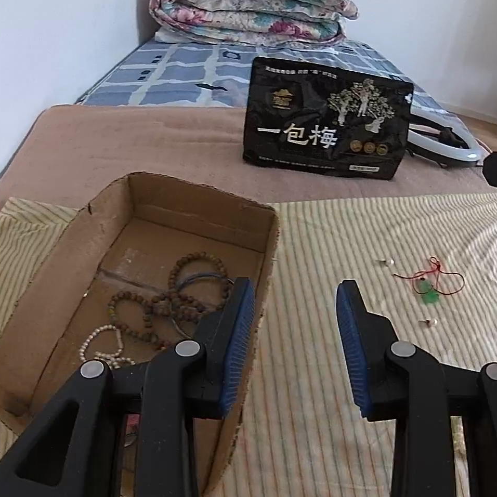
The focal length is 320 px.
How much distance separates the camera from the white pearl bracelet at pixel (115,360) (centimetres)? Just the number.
20.5
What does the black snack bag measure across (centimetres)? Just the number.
15.0
